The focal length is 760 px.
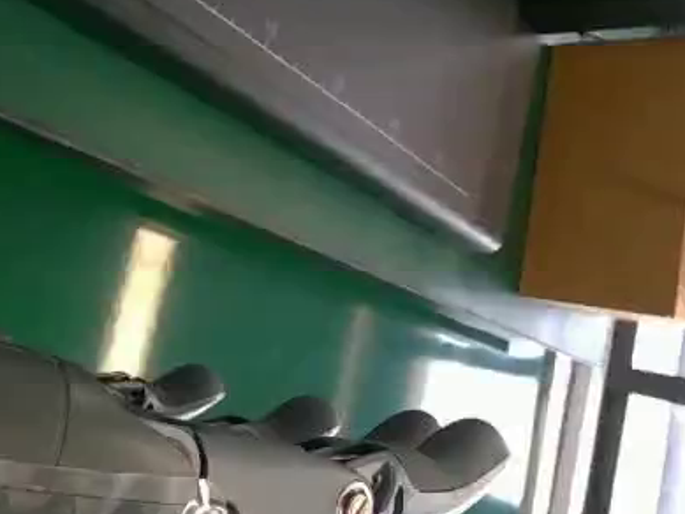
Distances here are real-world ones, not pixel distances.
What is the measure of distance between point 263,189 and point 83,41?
119 mm

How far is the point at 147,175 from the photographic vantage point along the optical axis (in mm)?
322

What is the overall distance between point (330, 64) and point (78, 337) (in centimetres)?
16.8

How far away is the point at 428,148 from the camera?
430 mm

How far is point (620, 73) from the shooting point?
23.93 inches

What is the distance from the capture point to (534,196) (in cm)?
63.2

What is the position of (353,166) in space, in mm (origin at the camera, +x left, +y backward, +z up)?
(-5, -392, 47)

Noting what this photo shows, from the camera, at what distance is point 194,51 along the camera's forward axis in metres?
0.292

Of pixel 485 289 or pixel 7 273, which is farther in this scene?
pixel 485 289

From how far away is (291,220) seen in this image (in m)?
0.398

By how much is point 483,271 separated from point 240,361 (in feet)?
0.764

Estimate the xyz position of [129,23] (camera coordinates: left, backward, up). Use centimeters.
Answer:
(7.8, -27.1, 8.5)

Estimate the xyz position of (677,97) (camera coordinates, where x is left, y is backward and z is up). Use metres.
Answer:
(-0.252, -0.580, 0.121)

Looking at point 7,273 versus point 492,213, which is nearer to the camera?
point 7,273

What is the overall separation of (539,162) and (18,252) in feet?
1.478

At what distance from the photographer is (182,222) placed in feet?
1.207

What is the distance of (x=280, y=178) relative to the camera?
38.6 centimetres

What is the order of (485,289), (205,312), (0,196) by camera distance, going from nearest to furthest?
(0,196) < (205,312) < (485,289)

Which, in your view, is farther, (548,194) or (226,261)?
(548,194)

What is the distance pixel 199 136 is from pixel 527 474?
1.970ft

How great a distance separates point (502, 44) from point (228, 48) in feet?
0.804

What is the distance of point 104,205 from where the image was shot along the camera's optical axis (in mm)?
330

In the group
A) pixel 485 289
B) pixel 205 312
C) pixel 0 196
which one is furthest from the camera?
pixel 485 289
